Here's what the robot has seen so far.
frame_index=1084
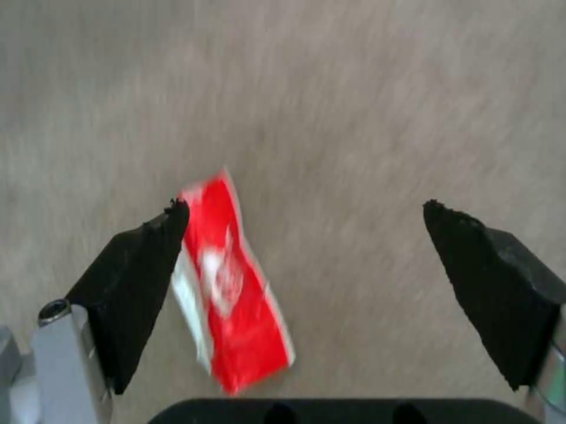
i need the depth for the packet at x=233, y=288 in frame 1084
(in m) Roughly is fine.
0.27 meters
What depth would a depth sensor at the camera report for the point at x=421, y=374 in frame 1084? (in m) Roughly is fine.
0.32 meters
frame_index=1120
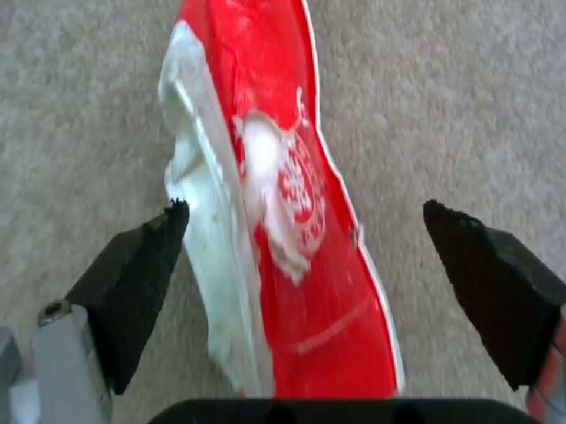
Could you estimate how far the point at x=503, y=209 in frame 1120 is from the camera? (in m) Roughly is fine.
0.18 meters
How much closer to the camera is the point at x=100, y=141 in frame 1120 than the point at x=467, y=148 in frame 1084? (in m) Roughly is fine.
0.25 meters
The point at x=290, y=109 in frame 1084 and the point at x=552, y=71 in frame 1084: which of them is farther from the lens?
The point at x=552, y=71 in frame 1084
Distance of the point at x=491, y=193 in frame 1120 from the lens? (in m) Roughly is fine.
0.18 meters
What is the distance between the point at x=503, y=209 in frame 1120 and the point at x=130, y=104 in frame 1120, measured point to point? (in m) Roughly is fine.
0.23 meters
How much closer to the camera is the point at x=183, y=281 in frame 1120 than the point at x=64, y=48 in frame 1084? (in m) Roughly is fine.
0.20 meters
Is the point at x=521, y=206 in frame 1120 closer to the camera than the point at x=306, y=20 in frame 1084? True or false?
True
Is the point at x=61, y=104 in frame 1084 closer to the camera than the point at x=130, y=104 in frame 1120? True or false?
False
